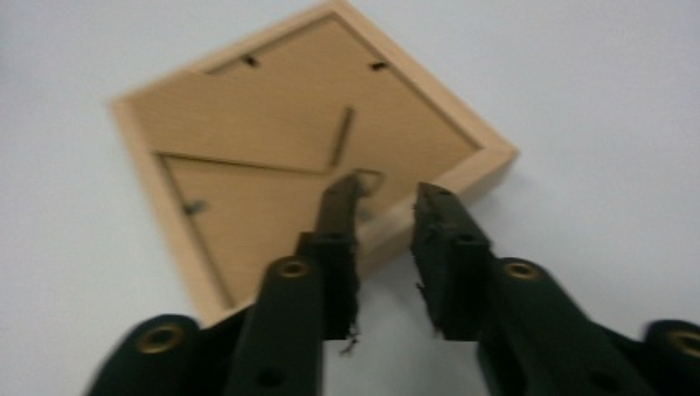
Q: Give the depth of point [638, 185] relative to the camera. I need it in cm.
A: About 15.1 cm
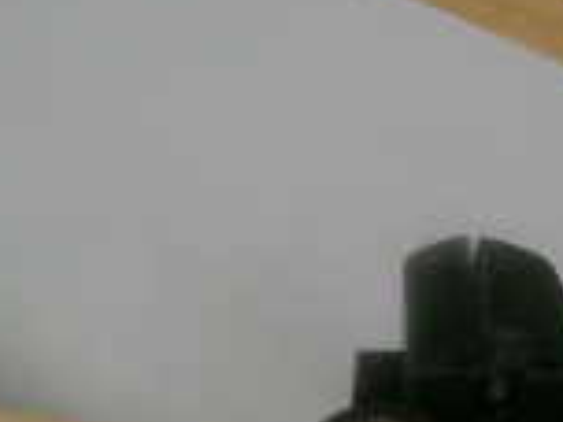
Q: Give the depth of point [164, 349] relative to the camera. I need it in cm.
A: About 25.6 cm
